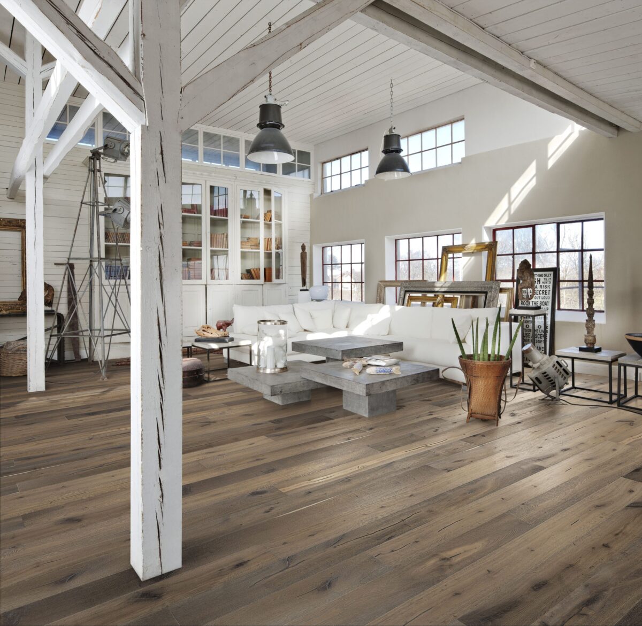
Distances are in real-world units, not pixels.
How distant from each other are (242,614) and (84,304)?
19.1 ft

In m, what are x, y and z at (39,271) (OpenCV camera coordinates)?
(-2.73, -0.40, 4.53)

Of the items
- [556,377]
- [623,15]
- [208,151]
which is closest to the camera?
[623,15]

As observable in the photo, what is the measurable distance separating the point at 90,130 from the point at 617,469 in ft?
23.4

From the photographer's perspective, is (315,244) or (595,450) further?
(315,244)

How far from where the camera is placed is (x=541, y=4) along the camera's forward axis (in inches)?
105

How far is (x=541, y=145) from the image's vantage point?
546cm

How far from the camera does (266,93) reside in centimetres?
641

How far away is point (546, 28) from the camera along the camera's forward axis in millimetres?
2928

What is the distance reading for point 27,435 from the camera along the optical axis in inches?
126

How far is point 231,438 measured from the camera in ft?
10.3

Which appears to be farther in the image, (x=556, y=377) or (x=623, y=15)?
(x=556, y=377)

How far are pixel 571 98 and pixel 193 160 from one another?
5488 millimetres

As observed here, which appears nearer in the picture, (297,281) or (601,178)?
(601,178)

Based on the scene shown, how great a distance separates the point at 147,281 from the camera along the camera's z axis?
1.61 meters

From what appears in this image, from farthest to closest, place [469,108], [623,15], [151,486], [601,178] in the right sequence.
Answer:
[469,108] → [601,178] → [623,15] → [151,486]

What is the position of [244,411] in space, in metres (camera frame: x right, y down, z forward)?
(-0.62, 0.80, 3.79)

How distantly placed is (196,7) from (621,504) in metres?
5.07

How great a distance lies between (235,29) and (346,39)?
45.6 inches

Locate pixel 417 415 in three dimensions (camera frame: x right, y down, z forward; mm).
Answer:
(757, 805, 3660)

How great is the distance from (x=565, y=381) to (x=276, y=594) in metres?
3.44

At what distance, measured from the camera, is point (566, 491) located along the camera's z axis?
2.31 metres

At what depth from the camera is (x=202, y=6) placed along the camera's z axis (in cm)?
439
